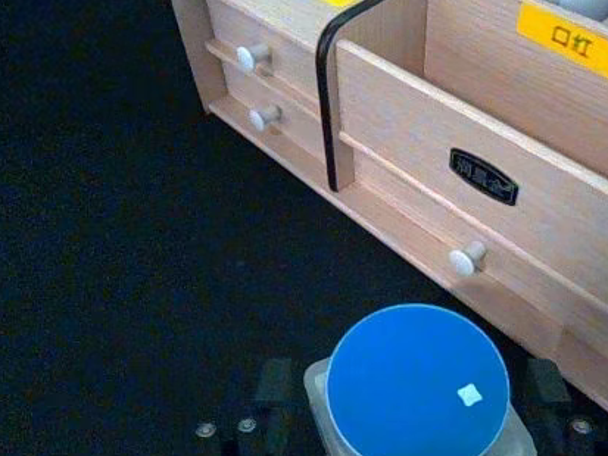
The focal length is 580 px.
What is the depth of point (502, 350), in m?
0.240
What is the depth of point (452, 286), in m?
0.252
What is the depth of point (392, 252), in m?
0.273
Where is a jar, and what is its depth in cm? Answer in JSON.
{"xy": [417, 402], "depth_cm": 16.5}
